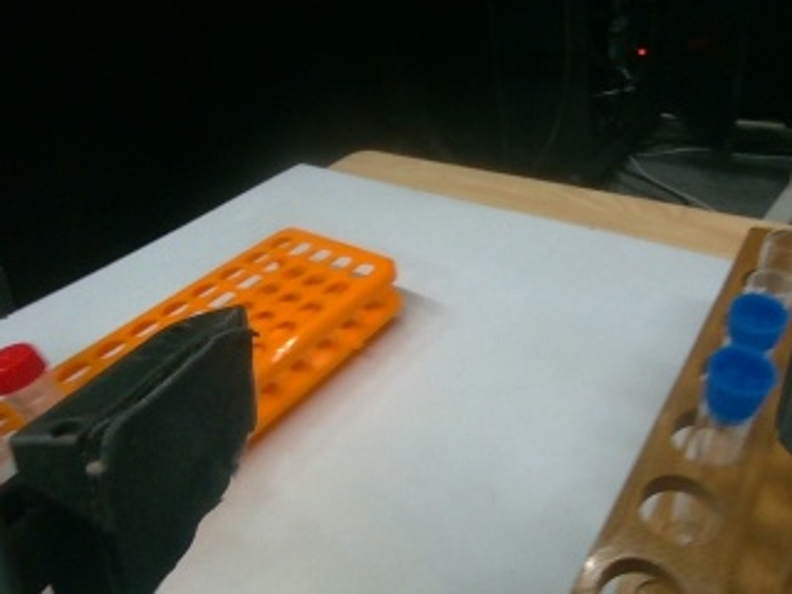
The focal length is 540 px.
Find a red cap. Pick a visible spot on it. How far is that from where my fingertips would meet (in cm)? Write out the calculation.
Where the fingertips would meet: pixel (501, 327), depth ≈ 11.2 cm
Red cap: pixel (11, 370), depth ≈ 20.8 cm
Ahead = object depth - fingertip depth = 20.8 - 11.2 = 9.6 cm
Right of the fingertips ≈ -18.3 cm
Down from the fingertips ≈ 2.2 cm
Total distance = √(ahead² + right² + down²) = √(9.6² + (-18.3)² + 2.2²) = 20.8 cm
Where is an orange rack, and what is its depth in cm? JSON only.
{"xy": [308, 283], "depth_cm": 36.3}
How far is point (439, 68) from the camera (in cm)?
156.5
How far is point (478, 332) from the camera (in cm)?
36.3
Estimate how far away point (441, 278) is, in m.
0.422
